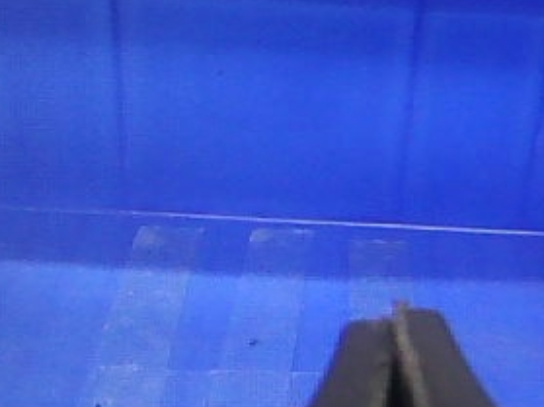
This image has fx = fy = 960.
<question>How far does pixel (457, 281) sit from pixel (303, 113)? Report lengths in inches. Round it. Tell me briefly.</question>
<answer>approx 4 in</answer>
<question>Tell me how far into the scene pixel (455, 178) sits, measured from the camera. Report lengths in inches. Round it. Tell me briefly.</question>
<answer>About 19 in from the camera.</answer>
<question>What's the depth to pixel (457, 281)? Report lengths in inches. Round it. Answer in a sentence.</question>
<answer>I'd estimate 18 in.</answer>
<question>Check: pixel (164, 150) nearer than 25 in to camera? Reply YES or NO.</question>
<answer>YES</answer>
